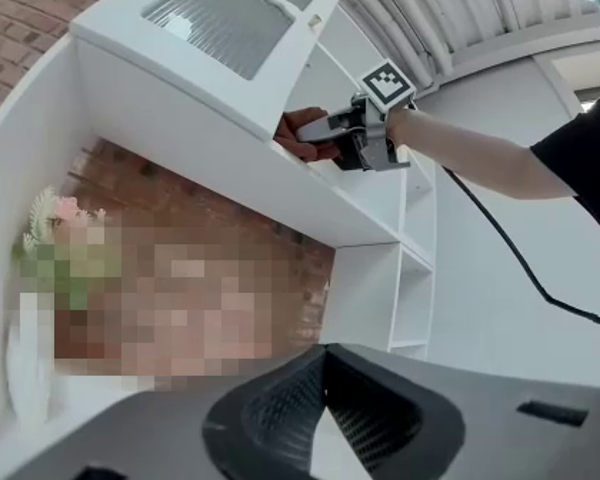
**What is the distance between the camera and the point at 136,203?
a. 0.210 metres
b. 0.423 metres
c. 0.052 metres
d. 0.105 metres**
b.

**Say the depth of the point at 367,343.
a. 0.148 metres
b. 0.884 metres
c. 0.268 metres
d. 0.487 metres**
d.

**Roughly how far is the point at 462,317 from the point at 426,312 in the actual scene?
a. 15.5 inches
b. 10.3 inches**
a.

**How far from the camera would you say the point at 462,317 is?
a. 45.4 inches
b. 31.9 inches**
b.

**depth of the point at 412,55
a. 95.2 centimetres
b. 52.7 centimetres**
a.

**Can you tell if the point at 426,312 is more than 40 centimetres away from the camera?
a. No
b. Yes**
b.

